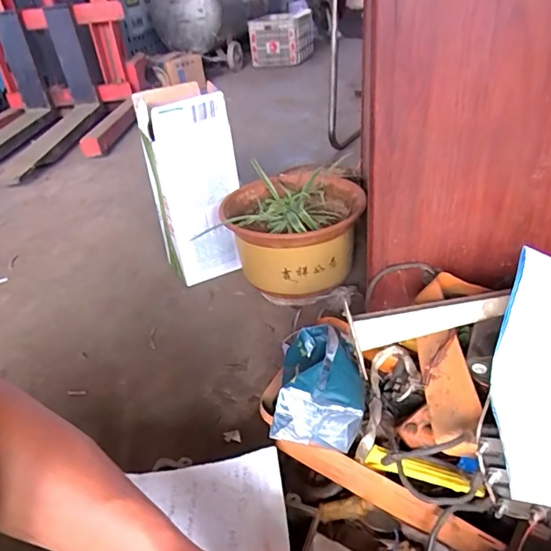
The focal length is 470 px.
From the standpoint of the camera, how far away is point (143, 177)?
64.11 inches

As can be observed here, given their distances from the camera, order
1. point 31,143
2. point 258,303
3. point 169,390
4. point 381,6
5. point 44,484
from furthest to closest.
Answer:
point 31,143 > point 258,303 > point 169,390 > point 381,6 > point 44,484

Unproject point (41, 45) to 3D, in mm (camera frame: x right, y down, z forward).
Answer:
(-1211, -1189, 2442)

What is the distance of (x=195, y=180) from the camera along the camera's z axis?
949mm

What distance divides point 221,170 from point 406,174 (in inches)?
17.67

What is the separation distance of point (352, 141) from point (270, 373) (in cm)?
106.2

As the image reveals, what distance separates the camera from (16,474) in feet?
1.179

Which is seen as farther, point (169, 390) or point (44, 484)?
point (169, 390)

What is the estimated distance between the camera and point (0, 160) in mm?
1951

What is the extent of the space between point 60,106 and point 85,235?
1.503 metres

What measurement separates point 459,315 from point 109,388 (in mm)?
598

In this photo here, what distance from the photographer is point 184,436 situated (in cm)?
70.8

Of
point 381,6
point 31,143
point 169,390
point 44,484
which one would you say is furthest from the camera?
point 31,143

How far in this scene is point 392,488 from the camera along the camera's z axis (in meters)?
0.510

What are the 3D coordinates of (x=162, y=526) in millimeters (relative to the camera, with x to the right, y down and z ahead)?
(-90, 200, 376)

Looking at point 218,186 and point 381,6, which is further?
point 218,186

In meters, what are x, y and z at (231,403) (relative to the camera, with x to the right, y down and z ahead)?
(-0.070, 0.204, 0.755)

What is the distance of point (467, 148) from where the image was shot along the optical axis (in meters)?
0.571

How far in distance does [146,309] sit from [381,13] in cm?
73.1

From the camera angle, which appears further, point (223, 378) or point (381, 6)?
point (223, 378)

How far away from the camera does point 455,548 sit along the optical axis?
20.31 inches

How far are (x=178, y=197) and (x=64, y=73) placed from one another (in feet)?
6.135

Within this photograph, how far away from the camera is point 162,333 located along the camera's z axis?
934 millimetres
